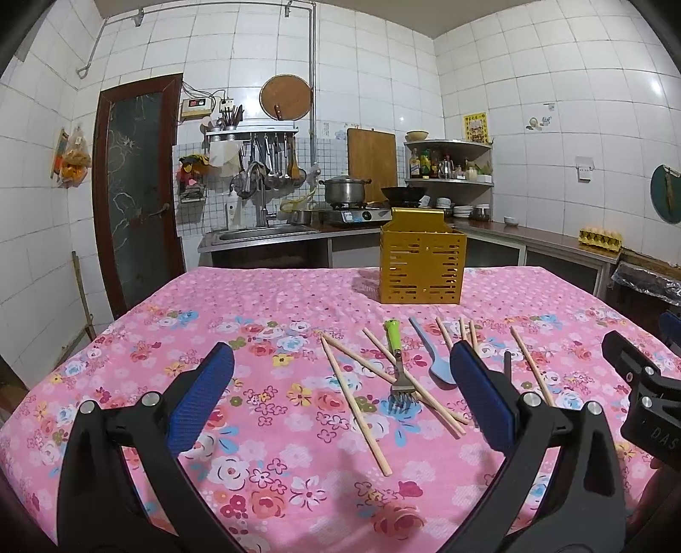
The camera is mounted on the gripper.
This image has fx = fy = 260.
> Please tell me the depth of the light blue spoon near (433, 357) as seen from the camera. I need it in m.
0.302 m.
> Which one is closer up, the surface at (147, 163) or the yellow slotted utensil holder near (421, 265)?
The yellow slotted utensil holder near (421, 265).
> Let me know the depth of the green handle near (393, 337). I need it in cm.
33.9 cm.
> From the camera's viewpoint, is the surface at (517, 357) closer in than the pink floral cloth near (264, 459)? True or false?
False.
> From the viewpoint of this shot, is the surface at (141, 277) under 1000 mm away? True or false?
False.
